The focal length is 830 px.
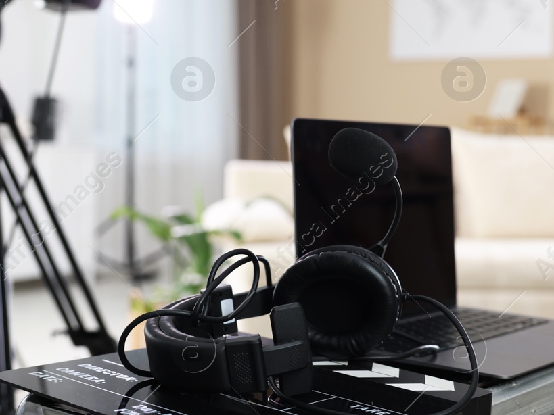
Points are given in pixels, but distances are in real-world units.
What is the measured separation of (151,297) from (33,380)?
2585mm

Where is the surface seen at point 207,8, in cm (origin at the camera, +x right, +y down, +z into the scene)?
(-41, -118, 499)

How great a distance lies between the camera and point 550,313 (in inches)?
110

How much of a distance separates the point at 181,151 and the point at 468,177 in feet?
6.82

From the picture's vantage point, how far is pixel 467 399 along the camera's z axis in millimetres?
676

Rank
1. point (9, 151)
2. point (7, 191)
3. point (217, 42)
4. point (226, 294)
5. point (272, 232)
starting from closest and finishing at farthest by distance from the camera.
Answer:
point (226, 294), point (7, 191), point (272, 232), point (9, 151), point (217, 42)

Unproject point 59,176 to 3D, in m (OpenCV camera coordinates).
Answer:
(-1.07, -0.15, 4.18)

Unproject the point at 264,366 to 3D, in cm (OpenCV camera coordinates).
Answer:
(-1, 13, 68)

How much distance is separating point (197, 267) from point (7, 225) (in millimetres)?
1434

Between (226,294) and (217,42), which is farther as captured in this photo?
(217,42)

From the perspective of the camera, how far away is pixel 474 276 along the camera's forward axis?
9.26 ft

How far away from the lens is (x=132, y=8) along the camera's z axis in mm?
4175

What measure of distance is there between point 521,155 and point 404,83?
2211mm

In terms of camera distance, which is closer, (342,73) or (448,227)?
(448,227)

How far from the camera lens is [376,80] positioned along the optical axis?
18.1 feet

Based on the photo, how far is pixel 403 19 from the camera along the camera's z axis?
17.8ft

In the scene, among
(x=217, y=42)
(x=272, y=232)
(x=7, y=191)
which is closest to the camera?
(x=7, y=191)

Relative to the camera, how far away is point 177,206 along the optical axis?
494 centimetres

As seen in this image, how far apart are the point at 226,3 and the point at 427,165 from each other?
4214 mm

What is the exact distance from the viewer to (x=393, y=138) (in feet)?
3.59

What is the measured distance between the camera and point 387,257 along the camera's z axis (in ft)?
3.44

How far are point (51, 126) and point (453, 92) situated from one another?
8.73 ft

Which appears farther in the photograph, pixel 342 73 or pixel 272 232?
pixel 342 73
